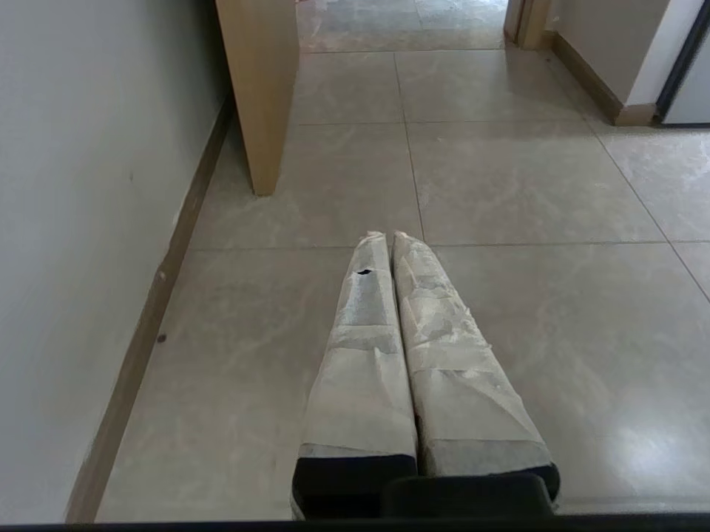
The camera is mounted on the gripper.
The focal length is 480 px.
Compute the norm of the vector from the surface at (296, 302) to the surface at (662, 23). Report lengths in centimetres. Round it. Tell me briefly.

Somewhere around 131 centimetres.

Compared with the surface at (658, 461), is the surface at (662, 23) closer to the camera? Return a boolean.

false

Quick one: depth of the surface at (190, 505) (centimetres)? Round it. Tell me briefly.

About 77 centimetres from the camera.

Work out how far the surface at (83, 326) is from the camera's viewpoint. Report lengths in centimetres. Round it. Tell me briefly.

That's 76 centimetres.

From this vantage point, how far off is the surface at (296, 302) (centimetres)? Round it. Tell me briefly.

About 108 centimetres from the camera.

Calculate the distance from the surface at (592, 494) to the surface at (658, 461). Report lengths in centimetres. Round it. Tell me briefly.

About 14 centimetres.

